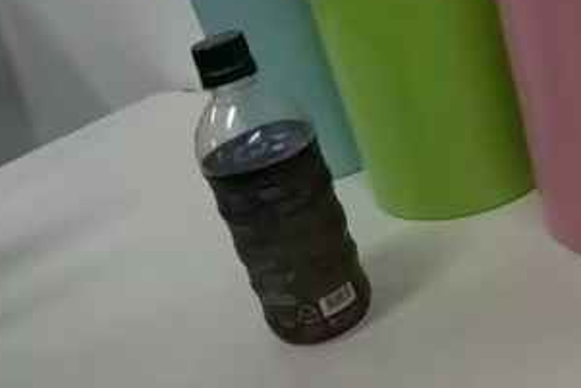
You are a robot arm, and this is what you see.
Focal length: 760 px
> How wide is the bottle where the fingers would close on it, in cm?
Probably around 6.4 centimeters.
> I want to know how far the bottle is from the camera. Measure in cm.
40.3 centimeters.
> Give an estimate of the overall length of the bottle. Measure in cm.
I'd say 18.2 centimeters.
